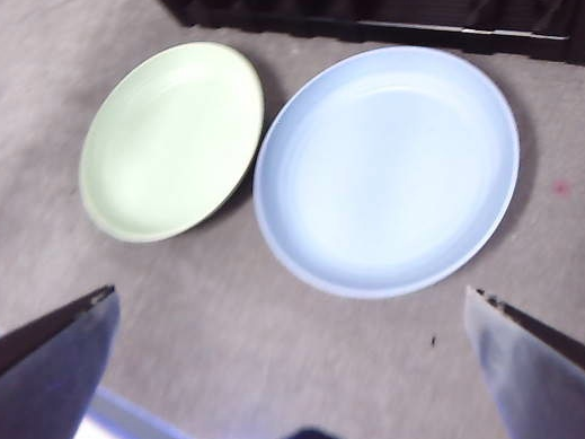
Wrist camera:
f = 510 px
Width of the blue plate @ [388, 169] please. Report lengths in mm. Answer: 204 mm
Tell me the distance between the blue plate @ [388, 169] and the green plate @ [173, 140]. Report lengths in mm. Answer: 221 mm
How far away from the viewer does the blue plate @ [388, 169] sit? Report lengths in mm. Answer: 399 mm
